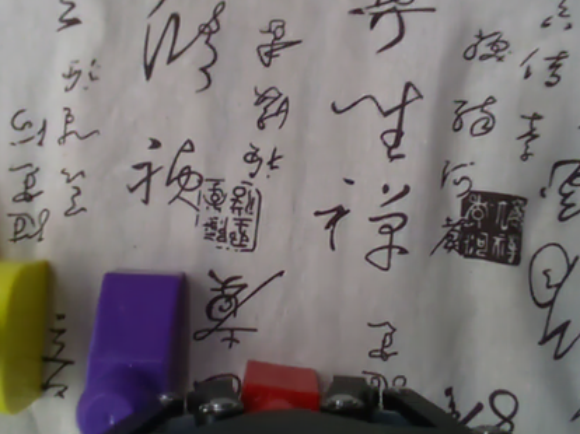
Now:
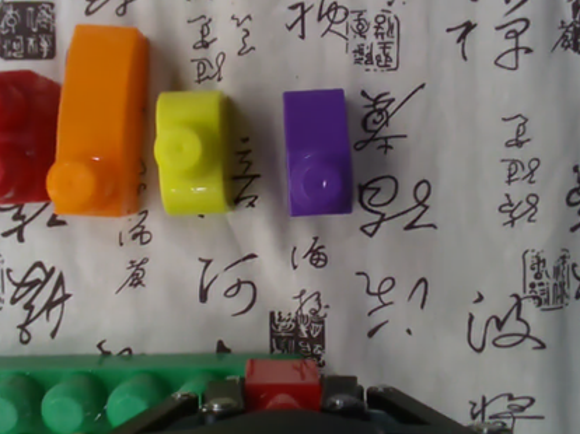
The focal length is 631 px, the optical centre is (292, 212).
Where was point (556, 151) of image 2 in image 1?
[427, 370]
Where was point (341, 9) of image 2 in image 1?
[194, 175]
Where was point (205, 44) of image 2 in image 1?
[28, 196]
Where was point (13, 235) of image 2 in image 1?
out of view
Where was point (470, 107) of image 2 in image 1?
[333, 305]
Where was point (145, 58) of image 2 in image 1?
out of view
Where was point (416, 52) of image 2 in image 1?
[277, 234]
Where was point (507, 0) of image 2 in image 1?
[386, 189]
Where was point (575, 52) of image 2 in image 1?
[460, 255]
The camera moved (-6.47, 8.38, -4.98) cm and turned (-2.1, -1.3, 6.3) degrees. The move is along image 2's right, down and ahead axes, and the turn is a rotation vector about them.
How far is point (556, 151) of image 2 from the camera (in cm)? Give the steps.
In image 1: (427, 370)
Lens distortion: small
With the camera's turn undone = (427, 370) rotated by (2.1, 1.3, -6.3) degrees = (456, 330)
Parallax in y = 330 − 151 = 179 px
Pixels from centre = 330 − 212 = 118 px
Depth = (focal length × move down − pixels from centre × move ahead) / parallax = (631 × 8.38 − 118 × (-4.98)) / 179 = (5287.78 − (-587.64)) / 179 = 5875.42 / 179 = 32.8 cm
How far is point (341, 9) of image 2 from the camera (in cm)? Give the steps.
In image 1: (194, 175)
Lens distortion: small
With the camera's turn undone = (194, 175) rotated by (2.1, 1.3, -6.3) degrees = (204, 162)
Parallax in y = 162 − 9 = 153 px
Pixels from centre = 162 − 212 = -50 px
Depth = (focal length × move down − pixels from centre × move ahead) / parallax = (631 × 8.38 − (-50) × (-4.98)) / 153 = (5287.78 − 249) / 153 = 5038.78 / 153 = 32.9 cm
